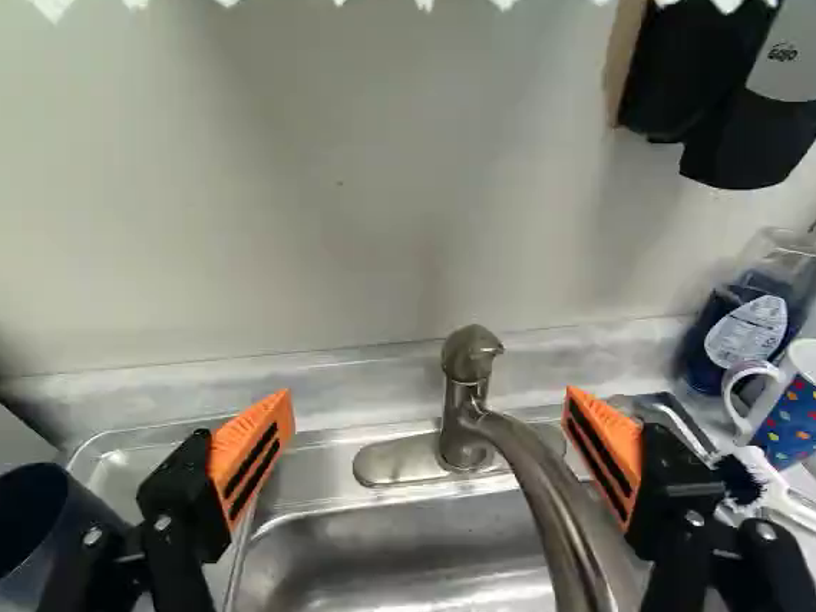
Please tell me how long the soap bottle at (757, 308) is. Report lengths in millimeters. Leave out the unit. 212
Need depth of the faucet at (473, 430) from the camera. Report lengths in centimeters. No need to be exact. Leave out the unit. 30
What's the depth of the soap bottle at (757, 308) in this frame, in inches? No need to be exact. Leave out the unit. 14
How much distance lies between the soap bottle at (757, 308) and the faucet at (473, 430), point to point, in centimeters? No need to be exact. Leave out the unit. 34
